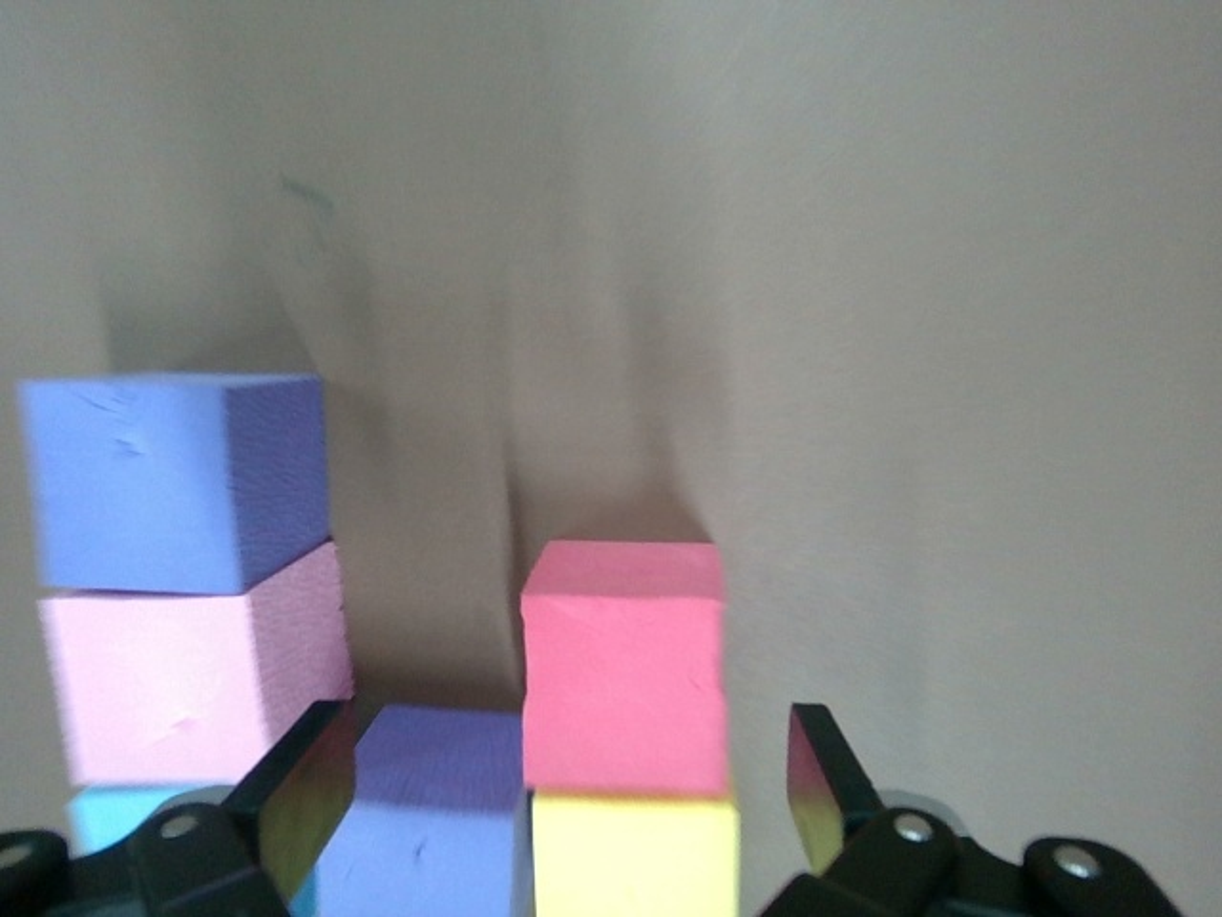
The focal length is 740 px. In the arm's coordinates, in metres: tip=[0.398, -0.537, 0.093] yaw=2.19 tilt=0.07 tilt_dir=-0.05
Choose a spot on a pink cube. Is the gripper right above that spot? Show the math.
Pink cube: at (625, 702)
Going straight down, the gripper lands at: (586, 671)
Error right in the picture ≈ 0.011 m
Error up in the picture ≈ -0.009 m
Picture right, in the arm's axes = (cos(yaw), sin(yaw)) = (cos(2.19), sin(2.19)) = (-0.580, 0.814)
Picture up, in the arm's axes = (-sin(yaw), cos(yaw)) = (-0.814, -0.580)
Move = error right * picture right + error up * picture up = 0.011 * (-0.580, 0.814) + (-0.009) * (-0.814, -0.580) = (0.001, 0.014) m
Target = tip + move = (0.398, -0.537) + (0.001, 0.014) = (0.399, -0.523) m
Length of the move = sqrt(0.001^2 + 0.014^2) = 0.014 m
Lined up (within 0.02 m)? 0.014 < 0.02, so yes
